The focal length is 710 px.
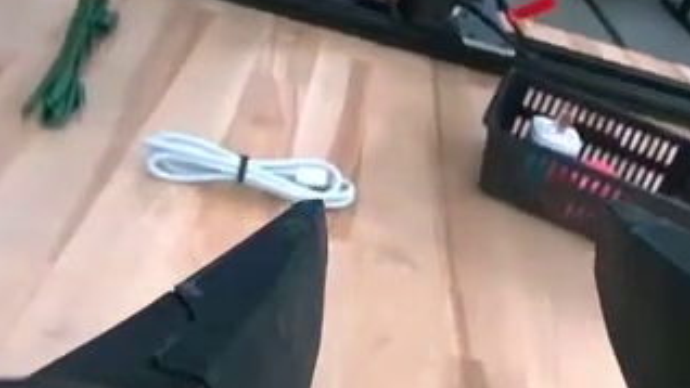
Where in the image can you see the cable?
(250, 172)

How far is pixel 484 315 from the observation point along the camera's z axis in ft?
1.193

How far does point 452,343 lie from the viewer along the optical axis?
0.343 metres

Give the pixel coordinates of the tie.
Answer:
[66,57]

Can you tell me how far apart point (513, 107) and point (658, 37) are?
368.6 cm

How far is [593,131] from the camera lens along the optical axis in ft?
1.643

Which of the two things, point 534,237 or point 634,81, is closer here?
point 534,237

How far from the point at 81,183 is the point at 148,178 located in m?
0.033

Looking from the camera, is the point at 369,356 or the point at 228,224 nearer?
the point at 369,356

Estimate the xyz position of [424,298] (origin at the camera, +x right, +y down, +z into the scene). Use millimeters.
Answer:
(41, 52, 363)

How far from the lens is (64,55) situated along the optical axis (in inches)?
17.39

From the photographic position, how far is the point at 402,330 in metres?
0.342

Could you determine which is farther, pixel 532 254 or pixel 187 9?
pixel 187 9

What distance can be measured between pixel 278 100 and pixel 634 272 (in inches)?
16.16

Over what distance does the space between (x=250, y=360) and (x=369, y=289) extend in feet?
0.954

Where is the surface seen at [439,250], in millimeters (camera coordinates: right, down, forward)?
(53, 31, 398)

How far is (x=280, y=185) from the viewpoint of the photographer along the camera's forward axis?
15.45 inches

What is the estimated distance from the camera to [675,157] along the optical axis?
1.598ft

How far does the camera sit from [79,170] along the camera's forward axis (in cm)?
37.8
